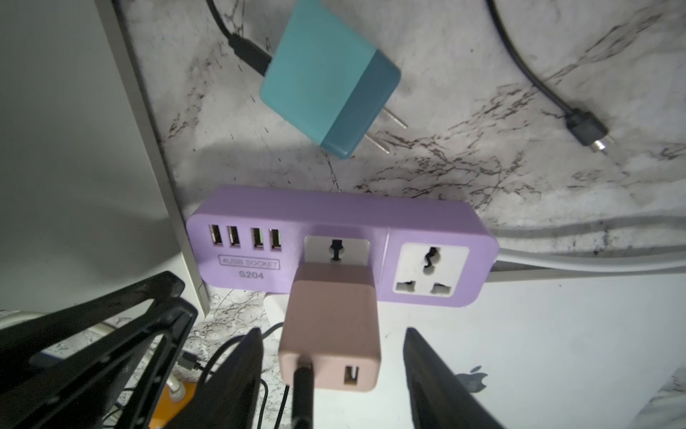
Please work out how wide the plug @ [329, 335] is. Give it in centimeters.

3.9 centimeters.

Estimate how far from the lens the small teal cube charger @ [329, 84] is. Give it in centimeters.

9.3 centimeters.

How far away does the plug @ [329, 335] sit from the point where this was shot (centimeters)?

9.5 centimeters.

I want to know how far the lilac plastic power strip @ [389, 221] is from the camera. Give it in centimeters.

11.9 centimeters.

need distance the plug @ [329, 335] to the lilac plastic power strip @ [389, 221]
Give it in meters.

0.056 meters.

